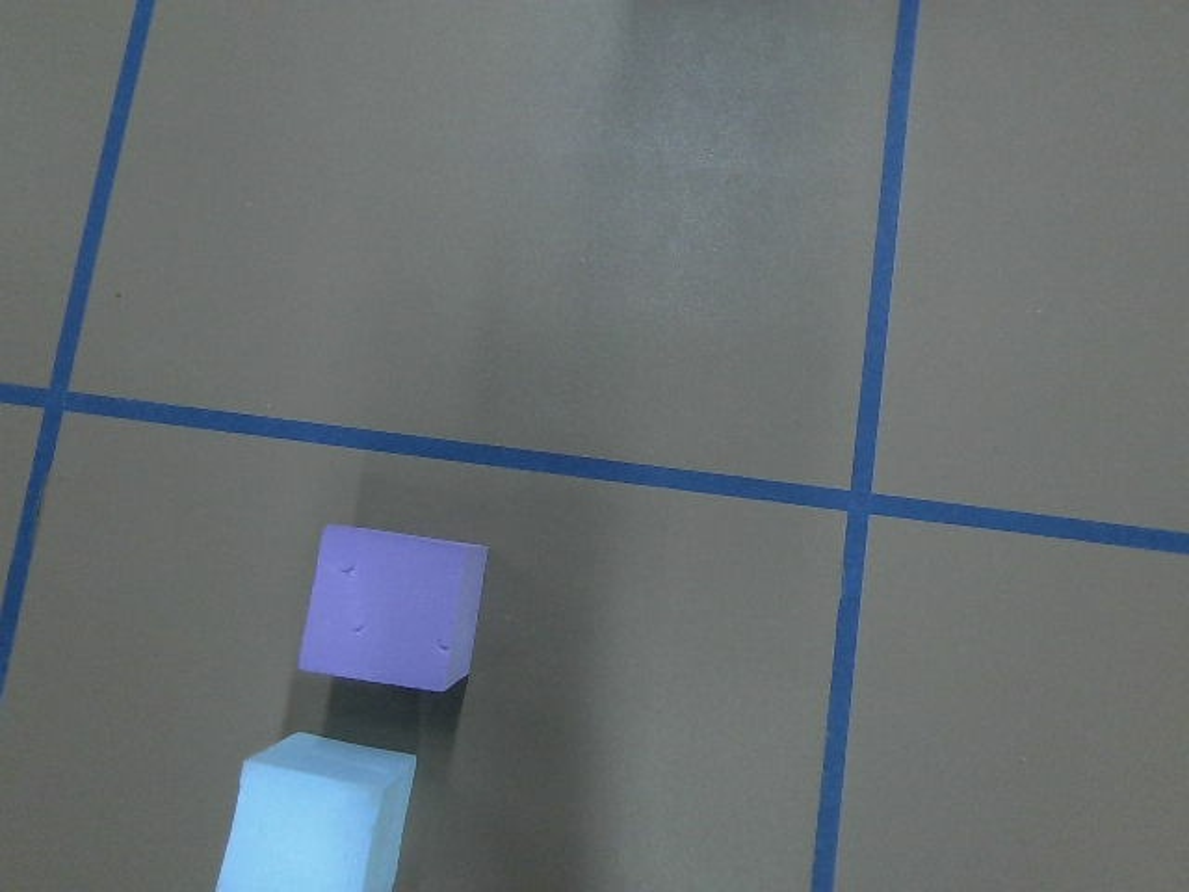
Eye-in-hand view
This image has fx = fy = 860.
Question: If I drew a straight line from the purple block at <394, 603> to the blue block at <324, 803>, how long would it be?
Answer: 8.3 cm

